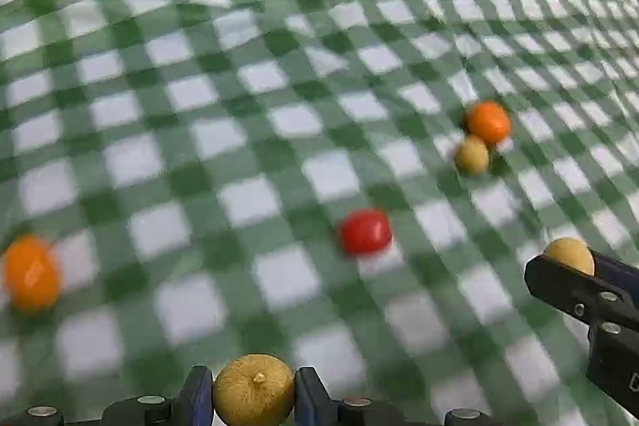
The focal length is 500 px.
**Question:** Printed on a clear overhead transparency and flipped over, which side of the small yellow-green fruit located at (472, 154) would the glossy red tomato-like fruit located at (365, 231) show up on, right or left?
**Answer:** right

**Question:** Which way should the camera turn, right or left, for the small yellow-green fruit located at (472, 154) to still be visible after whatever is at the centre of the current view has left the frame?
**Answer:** right

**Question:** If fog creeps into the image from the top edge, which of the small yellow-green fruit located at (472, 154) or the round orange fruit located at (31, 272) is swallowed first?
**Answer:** the small yellow-green fruit

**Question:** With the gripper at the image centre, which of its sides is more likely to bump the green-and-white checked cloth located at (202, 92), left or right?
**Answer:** left

